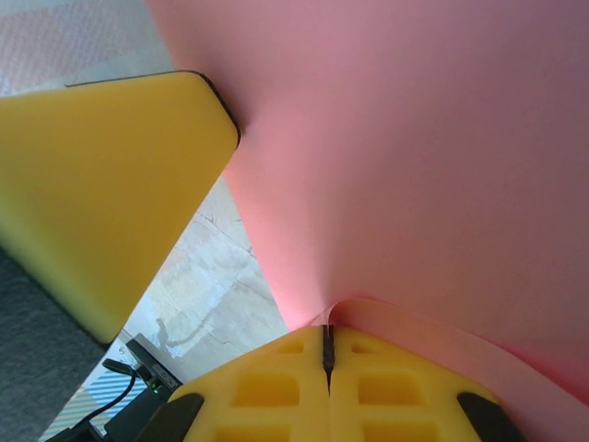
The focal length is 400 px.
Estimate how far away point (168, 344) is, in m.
0.289
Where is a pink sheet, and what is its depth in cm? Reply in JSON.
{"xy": [445, 160], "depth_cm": 4.9}
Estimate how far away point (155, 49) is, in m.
0.081
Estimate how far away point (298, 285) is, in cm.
9.5
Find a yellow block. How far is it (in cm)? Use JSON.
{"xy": [110, 164], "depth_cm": 5.4}
